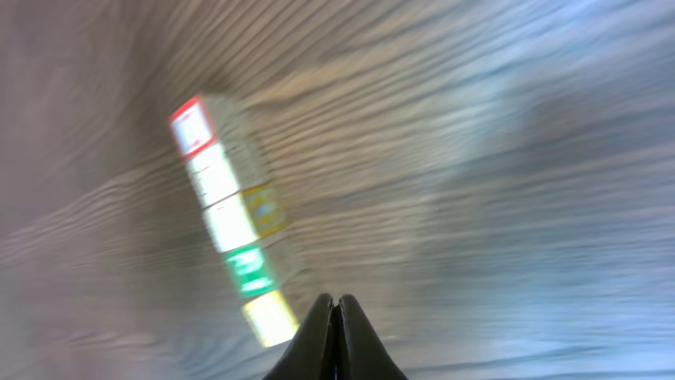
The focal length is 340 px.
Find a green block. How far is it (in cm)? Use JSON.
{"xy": [249, 269], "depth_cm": 20.2}
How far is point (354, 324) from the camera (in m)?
0.073
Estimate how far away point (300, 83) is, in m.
0.190
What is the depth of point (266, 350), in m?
0.258
